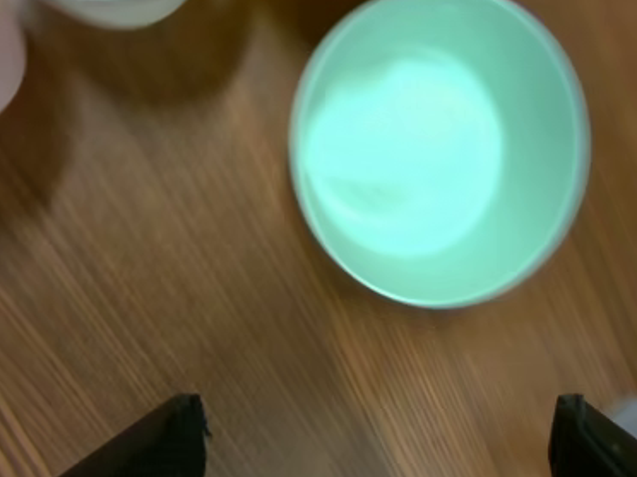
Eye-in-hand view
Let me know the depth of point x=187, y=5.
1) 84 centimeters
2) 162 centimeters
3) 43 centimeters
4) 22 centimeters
4
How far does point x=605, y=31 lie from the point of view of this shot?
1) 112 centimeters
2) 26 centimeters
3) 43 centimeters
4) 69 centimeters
2
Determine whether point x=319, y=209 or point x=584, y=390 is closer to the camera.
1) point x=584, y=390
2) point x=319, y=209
2
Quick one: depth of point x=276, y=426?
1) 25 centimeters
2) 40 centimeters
1
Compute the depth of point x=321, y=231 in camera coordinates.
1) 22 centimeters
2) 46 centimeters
1
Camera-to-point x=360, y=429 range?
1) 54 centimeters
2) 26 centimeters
2
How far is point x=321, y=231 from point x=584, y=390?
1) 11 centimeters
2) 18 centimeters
2
